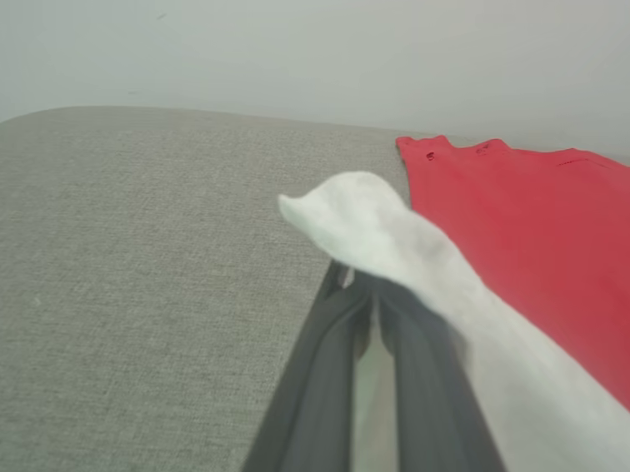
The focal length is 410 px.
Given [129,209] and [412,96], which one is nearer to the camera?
[129,209]

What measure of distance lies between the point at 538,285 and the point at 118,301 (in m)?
0.235

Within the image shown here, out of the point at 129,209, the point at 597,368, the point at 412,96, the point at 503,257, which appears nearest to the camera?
the point at 597,368

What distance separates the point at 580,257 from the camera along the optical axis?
0.249 m

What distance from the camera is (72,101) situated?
65.5 cm

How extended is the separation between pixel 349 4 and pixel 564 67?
30.4 cm

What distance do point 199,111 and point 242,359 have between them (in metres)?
0.323

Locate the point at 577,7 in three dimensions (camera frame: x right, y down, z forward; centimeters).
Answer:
(32.8, -29.1, 44.3)

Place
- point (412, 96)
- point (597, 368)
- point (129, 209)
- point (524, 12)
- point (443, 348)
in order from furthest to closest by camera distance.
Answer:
1. point (412, 96)
2. point (524, 12)
3. point (129, 209)
4. point (597, 368)
5. point (443, 348)

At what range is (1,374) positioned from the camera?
208mm

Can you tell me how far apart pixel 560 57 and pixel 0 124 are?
64.2 cm

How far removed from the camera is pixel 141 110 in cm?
45.2

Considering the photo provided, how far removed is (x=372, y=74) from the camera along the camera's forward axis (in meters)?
0.546

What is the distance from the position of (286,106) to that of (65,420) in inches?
19.32

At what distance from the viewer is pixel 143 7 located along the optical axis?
546mm

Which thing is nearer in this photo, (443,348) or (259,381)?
(443,348)

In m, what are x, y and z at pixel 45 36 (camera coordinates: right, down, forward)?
(-0.363, -0.272, 0.595)

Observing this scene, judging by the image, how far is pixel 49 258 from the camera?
0.263m

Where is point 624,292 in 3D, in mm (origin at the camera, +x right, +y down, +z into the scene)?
(191, 37, 226)

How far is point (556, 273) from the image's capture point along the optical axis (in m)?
0.239

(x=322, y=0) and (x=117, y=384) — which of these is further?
(x=322, y=0)

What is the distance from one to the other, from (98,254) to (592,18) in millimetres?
588

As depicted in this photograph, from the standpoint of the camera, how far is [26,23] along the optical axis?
588 millimetres
